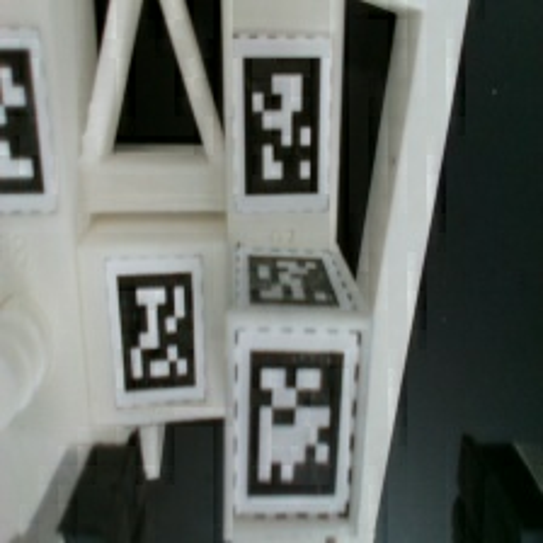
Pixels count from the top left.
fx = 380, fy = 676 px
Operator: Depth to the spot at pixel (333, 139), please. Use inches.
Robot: 3.9 inches.
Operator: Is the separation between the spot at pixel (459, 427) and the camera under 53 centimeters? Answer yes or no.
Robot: Yes.
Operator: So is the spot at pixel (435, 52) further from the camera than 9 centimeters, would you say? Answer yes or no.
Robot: Yes.
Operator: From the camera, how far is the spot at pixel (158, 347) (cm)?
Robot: 10.7 centimeters.
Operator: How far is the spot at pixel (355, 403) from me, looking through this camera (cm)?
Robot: 8.1 centimeters.
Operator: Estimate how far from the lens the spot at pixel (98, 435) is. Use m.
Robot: 0.110 meters.
